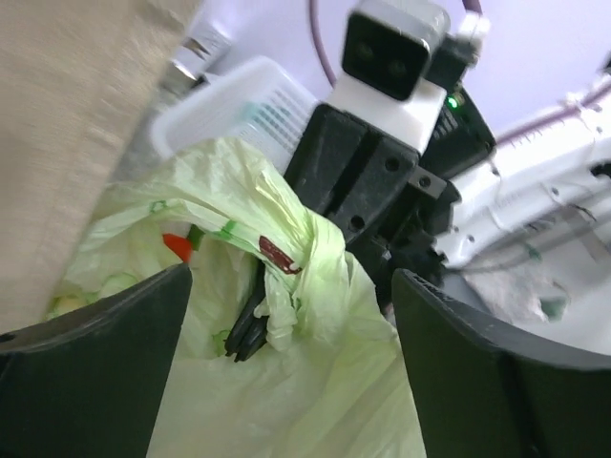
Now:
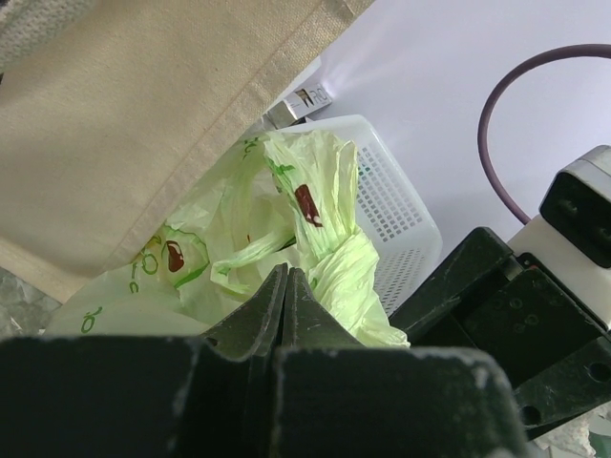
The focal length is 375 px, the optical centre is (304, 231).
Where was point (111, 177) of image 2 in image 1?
out of view
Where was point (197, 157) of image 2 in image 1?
[62, 221]
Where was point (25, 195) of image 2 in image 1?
out of view
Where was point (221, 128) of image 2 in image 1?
[75, 185]
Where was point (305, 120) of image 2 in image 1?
[206, 79]
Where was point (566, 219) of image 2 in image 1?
moved
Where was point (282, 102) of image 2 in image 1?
[171, 64]
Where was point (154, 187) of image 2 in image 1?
[28, 259]
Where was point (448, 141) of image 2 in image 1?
hidden
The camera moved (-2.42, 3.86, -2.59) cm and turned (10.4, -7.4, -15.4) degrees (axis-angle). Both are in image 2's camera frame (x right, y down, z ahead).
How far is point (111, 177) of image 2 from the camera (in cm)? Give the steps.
In image 1: out of view, so can't triangulate
Depth ≈ 20.5 cm
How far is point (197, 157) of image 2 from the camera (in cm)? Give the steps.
In image 1: (62, 221)
Lens distortion: small
With the camera's turn undone = (62, 221) rotated by (-10.4, 7.4, 15.4) degrees = (127, 234)
Parallax in y = 234 − 157 = 77 px
Pixels from centre = 234 − 231 = 3 px
Depth = (focal length × move down − pixels from centre × move ahead) / parallax = (375 × 3.86 − 3 × (-2.59)) / 77 = (1447.5 − (-7.77)) / 77 = 1455.27 / 77 = 18.9 cm
